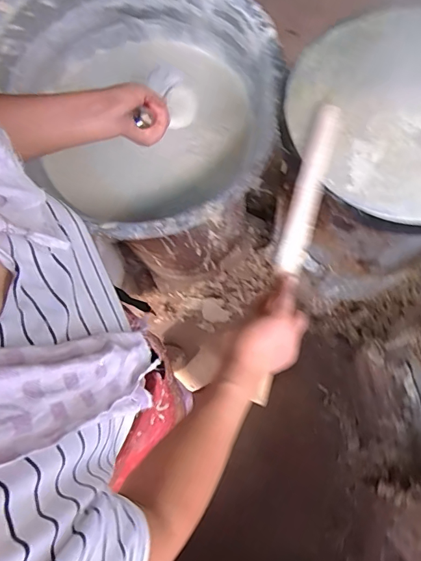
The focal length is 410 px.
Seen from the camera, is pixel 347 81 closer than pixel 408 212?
No

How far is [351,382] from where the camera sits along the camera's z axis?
1.232m

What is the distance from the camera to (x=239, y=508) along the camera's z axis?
1304 mm

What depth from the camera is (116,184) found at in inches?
33.62

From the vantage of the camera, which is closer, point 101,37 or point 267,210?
point 101,37

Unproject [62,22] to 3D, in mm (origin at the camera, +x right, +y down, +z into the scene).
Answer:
(-295, -519, 865)

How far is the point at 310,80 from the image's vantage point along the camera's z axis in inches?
24.19

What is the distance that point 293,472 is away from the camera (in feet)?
4.190

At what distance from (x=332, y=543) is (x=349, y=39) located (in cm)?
123.7

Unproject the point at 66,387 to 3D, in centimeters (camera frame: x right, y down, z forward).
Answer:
(-8.4, 6.3, 24.9)

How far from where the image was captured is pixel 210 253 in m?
1.104

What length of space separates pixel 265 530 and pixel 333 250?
96.0 cm

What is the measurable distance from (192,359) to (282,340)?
0.875 meters

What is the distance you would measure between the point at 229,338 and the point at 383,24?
95.1 centimetres

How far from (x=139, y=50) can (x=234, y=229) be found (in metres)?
0.465

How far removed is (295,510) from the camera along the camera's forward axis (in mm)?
1223

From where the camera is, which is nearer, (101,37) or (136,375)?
(136,375)

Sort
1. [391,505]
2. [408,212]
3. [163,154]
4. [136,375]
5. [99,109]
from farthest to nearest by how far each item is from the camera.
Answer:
[391,505], [163,154], [408,212], [99,109], [136,375]

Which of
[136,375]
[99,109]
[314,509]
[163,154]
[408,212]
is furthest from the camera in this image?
[314,509]

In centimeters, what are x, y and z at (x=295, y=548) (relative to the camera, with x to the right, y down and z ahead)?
(24.9, 78.5, 117.0)

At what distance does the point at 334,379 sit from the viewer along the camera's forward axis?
1265 millimetres

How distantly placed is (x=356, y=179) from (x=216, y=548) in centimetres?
121.1

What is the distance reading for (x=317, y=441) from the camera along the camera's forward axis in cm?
125.2
